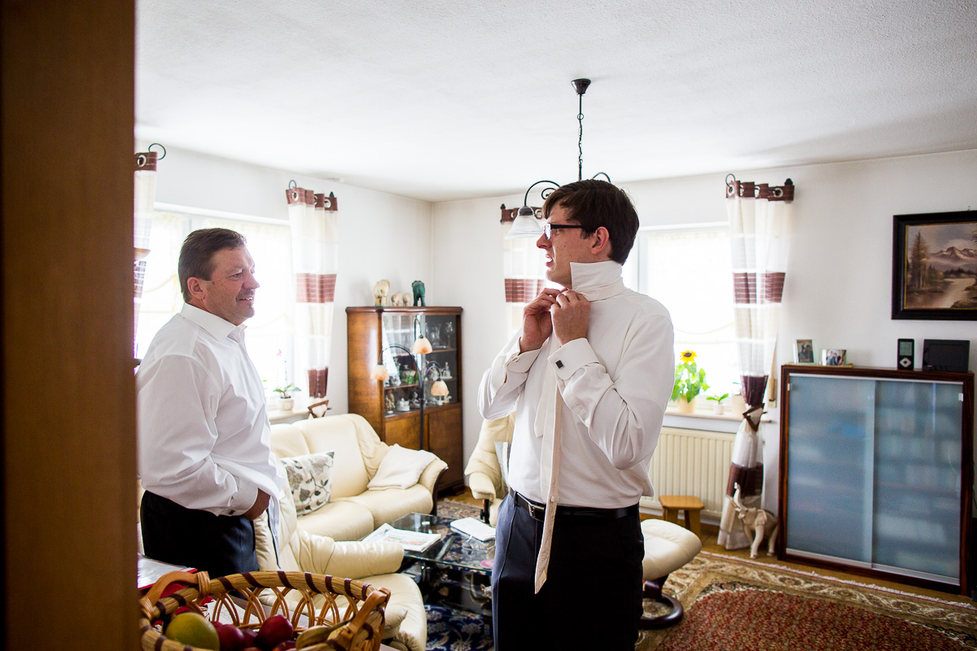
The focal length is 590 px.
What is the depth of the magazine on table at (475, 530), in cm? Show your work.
Edges: (451, 521), (495, 537)
Actual size ≈ 25.1 cm
Size in the image = √((495 - 451)² + (537 - 521)²) = 47 px
Depth = focal length · actual size / size in the image = 590 · 25.1 / 47 = 315.1 cm
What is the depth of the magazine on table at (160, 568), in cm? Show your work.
Edges: (137, 555), (196, 571)
Actual size ≈ 13.9 cm
Size in the image = √((196 - 137)² + (571 - 555)²) = 61 px
Depth = focal length · actual size / size in the image = 590 · 13.9 / 61 = 134.4 cm
